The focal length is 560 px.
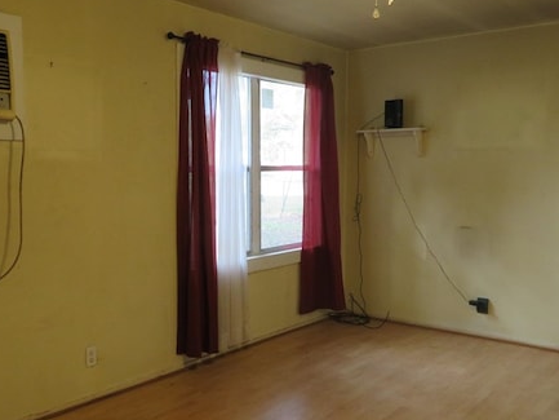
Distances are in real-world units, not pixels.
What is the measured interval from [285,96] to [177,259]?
69.0 inches

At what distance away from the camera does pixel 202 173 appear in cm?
361

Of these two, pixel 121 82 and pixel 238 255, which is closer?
pixel 121 82

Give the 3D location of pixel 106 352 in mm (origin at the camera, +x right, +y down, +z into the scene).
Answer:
(-1019, 837, 3213)

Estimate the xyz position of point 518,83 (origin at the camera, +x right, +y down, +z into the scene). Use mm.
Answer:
(1761, -935, 4406)

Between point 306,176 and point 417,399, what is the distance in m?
2.04

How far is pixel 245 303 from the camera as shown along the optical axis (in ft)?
13.2

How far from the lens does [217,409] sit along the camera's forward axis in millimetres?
3126

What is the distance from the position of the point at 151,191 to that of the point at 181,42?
38.3 inches

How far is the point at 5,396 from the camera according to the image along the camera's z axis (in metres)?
2.73

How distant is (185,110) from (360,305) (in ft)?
8.83

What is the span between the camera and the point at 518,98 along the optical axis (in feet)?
14.5

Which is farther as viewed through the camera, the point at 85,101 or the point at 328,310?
the point at 328,310

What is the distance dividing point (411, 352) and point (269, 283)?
1.18 meters

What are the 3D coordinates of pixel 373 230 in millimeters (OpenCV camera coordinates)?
(841, 190, 5174)

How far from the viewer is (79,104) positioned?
302cm

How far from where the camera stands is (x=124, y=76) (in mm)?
3261

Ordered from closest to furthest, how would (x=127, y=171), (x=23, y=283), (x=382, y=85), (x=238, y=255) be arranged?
(x=23, y=283) < (x=127, y=171) < (x=238, y=255) < (x=382, y=85)

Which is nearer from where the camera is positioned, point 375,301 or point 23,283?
point 23,283

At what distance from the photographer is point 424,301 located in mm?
4912

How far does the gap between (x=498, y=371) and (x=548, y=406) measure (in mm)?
551

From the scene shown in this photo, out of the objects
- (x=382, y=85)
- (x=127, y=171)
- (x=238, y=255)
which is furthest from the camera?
(x=382, y=85)

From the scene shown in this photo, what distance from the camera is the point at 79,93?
9.92 ft
